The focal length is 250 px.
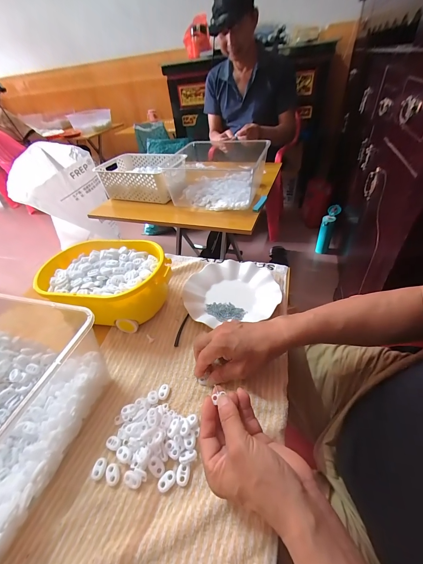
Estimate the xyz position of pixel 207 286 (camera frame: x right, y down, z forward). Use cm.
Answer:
(-0.9, 0.9, 52.4)

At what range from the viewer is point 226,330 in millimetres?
351

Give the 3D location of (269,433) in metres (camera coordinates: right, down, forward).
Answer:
(0.075, 0.194, 0.317)

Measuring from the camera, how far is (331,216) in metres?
1.29

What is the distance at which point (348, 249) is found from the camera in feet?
4.48

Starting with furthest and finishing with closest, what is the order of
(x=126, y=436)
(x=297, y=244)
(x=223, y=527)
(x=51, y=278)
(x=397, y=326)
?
(x=297, y=244)
(x=51, y=278)
(x=397, y=326)
(x=126, y=436)
(x=223, y=527)

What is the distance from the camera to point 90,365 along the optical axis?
341 mm

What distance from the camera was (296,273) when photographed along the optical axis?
4.342 feet

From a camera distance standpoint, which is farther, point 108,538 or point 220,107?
point 220,107

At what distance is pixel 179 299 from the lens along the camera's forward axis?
20.54 inches

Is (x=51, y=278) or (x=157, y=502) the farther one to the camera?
(x=51, y=278)

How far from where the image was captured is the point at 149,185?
839 mm

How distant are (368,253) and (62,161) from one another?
1678mm

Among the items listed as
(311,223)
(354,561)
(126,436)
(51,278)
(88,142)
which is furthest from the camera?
(88,142)

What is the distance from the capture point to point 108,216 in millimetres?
862

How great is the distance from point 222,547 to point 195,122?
193.9cm

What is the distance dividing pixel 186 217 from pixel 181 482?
27.12 inches

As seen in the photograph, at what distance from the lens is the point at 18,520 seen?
0.26m

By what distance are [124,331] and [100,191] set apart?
1.08 meters

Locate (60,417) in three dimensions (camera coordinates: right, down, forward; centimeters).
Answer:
(-18.9, 16.8, 30.8)

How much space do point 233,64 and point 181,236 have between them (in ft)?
2.57

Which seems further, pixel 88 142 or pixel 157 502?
pixel 88 142

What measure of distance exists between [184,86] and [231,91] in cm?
48.9
